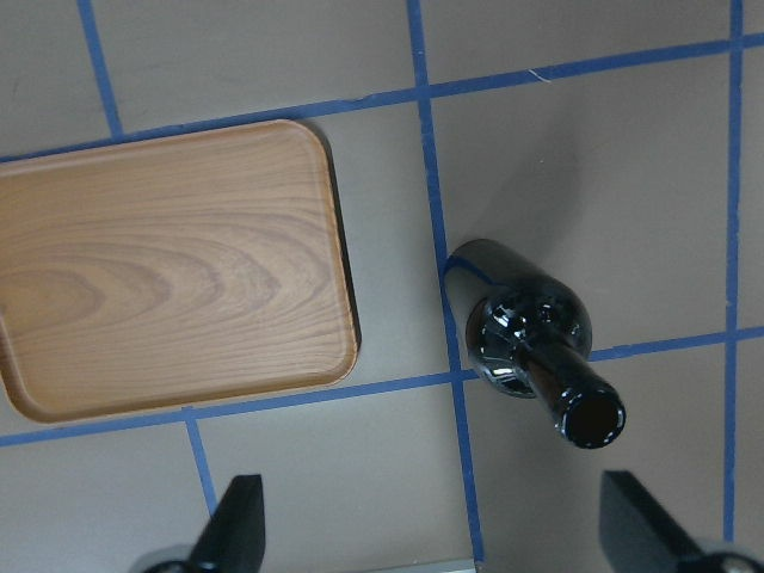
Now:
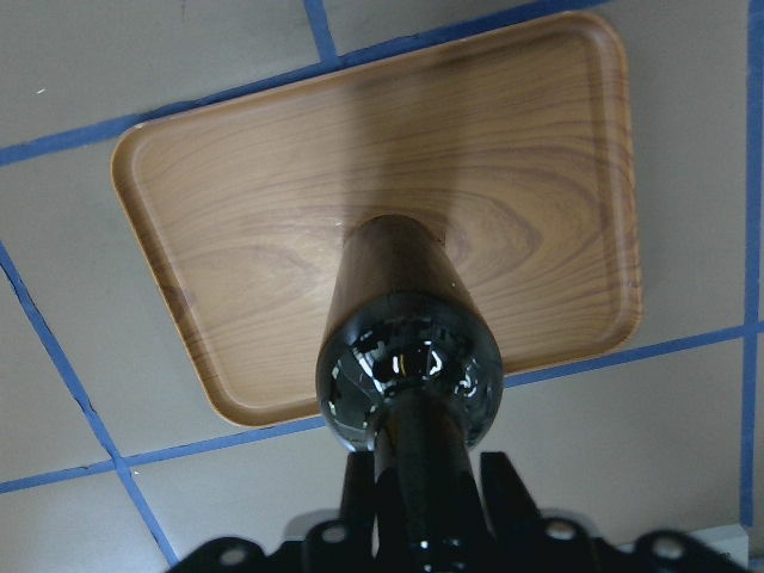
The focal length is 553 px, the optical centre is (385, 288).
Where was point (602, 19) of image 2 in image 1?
[305, 127]
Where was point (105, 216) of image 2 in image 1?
out of view
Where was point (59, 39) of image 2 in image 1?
out of view
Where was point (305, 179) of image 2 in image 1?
[94, 222]
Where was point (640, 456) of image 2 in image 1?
[378, 484]
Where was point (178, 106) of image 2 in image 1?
[2, 160]
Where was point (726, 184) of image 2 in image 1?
[419, 256]
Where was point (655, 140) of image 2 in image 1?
[361, 217]
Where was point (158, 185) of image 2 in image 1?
out of view
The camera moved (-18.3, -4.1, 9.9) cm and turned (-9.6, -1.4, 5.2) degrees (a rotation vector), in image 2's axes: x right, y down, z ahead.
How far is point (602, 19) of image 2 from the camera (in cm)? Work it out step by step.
In image 1: (305, 127)
Lens distortion: small
Corrected for the turn = (305, 127) rotated by (9.6, 1.4, -5.2) degrees = (295, 29)
Disparity in x = 295 - 602 = -307 px
Pixels from centre = 295 - 385 = -90 px
Depth = (focal length × move right - pixels from centre × move ahead) / disparity = (553 × (-18.3) - (-90) × 9.9) / (-307) = (-10119.9 - (-891)) / (-307) = -9228.9 / (-307) = 30.1 cm
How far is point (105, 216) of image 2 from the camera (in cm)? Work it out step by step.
In image 1: out of view, so can't triangulate
Depth by eye ≈ 35.2 cm
